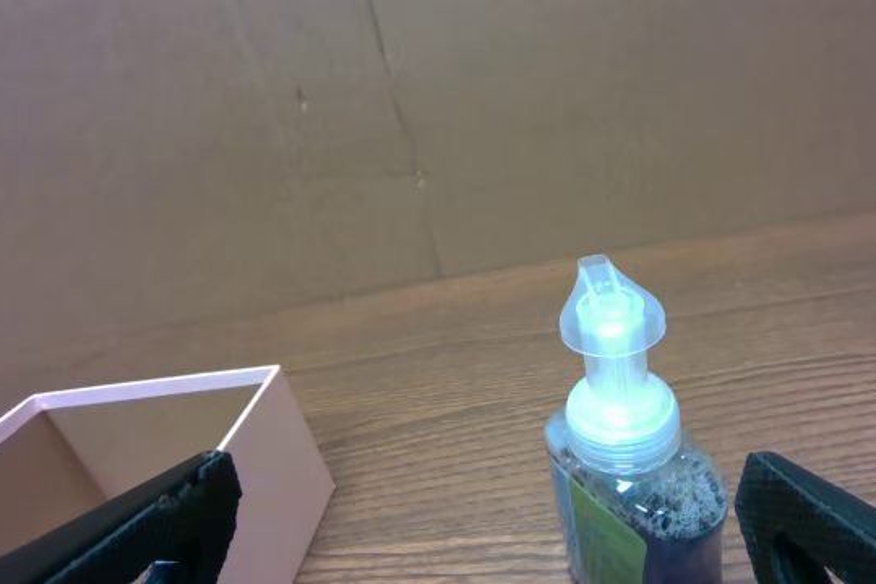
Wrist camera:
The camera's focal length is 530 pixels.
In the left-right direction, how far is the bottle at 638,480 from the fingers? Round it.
2 in right
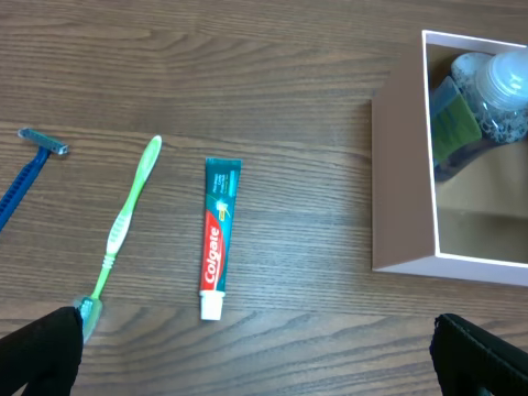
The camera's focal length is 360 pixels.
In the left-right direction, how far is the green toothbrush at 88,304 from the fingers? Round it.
6 in left
